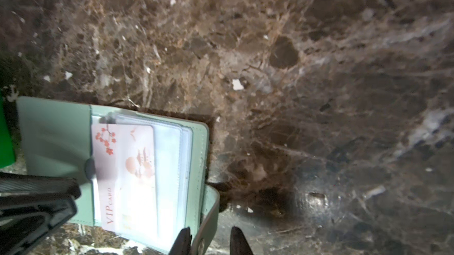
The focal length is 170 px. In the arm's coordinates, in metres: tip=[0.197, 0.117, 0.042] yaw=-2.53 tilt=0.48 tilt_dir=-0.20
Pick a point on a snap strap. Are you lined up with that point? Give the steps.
Snap strap: pixel (201, 242)
Where the gripper would land: (206, 237)
Error right in the image ≈ -0.003 m
Error up in the image ≈ -0.002 m
Image right, in the arm's axes = (cos(yaw), sin(yaw)) = (cos(-2.53), sin(-2.53)) = (-0.819, -0.574)
Image up, in the arm's axes = (-sin(yaw), cos(yaw)) = (0.574, -0.819)
Move = error right × image right + error up × image up = -0.003 × (-0.819, -0.574) + (-0.002) × (0.574, -0.819) = (0.001, 0.003) m
New position = tip + move = (0.197, 0.117) + (0.001, 0.003) = (0.198, 0.120) m
Length of the move = √(0.001² + 0.003²) = 0.003 m
Lined up (within 0.02 m)? 0.003 < 0.02, so yes
